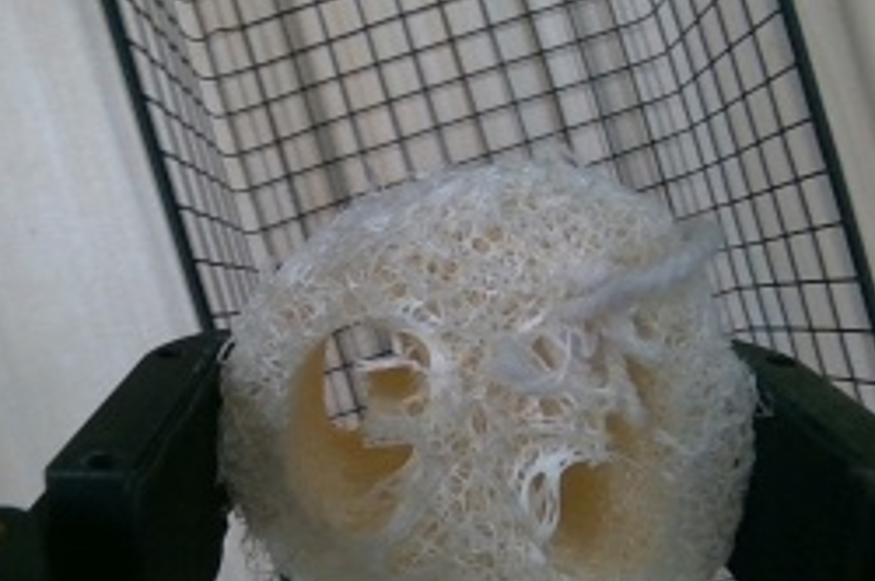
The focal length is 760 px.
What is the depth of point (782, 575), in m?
0.076
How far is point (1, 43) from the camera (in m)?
0.253
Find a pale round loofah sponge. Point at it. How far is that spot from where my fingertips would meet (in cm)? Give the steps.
Where the fingertips would meet: at (447, 369), depth ~ 11.2 cm
Pale round loofah sponge: at (498, 523), depth ~ 7.3 cm
Ahead = object depth - fingertip depth = 7.3 - 11.2 = -3.9 cm
Right of the fingertips ~ 0.2 cm
Down from the fingertips ~ 1.2 cm
Straight-line distance = sqrt(ahead**2 + right**2 + down**2) = sqrt((-3.9)**2 + 0.2**2 + 1.2**2) = 4.1 cm
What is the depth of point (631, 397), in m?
0.070
